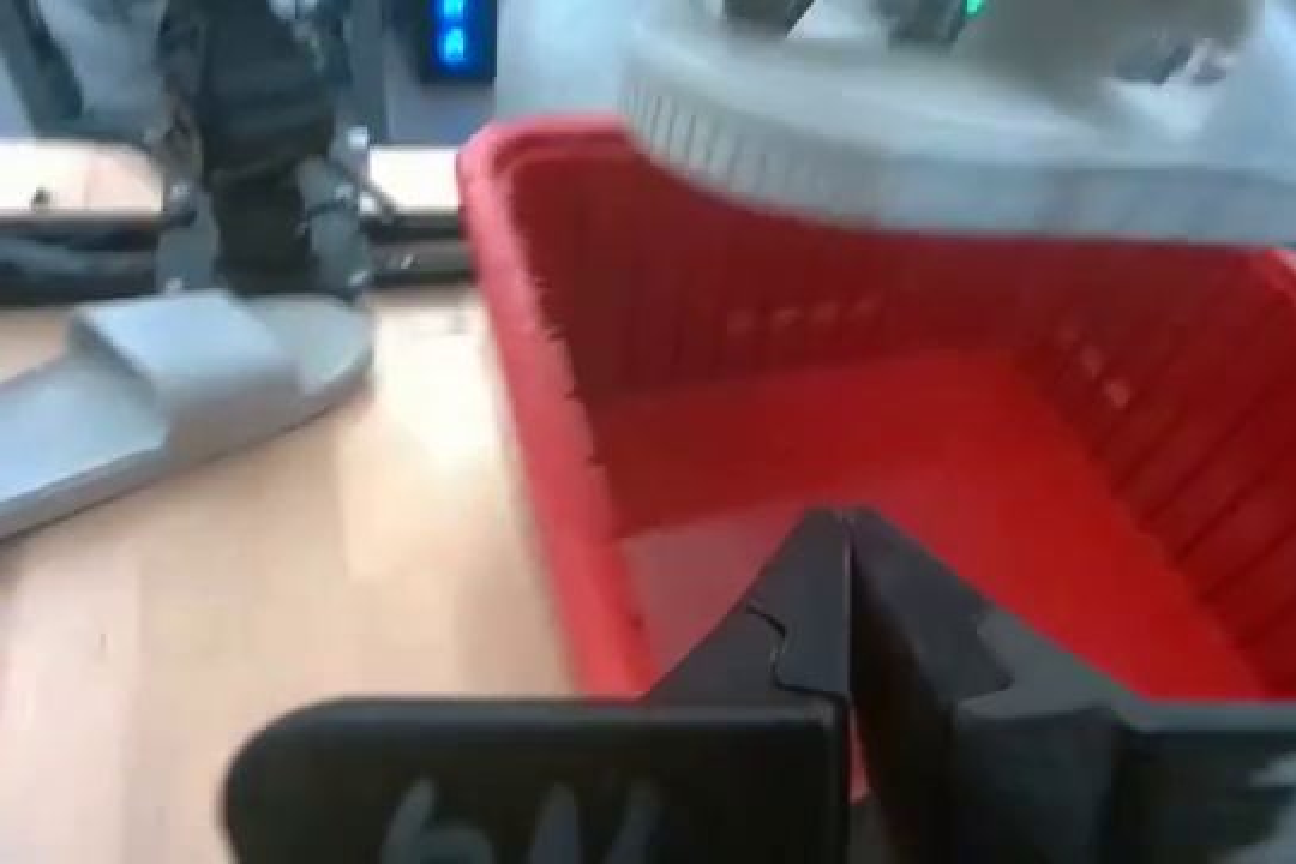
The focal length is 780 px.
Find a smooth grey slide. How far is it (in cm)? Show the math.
Position in the image: (198, 370)
Endpoints: (136, 301), (197, 463)
Apparent size = √((197 − 136)² + (463 − 301)²) = 173 px
True size ≈ 9.6 cm
Distance from the camera = focal length × true size / apparent size = 780 × 9.6 / 173 = 43.3 cm
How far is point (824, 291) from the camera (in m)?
0.540
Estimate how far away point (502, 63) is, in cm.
267.5
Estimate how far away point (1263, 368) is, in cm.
45.2
